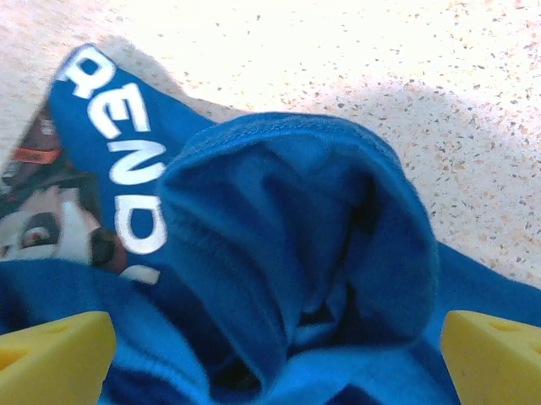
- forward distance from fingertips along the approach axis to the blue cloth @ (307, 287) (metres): 0.039
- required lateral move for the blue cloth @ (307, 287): right
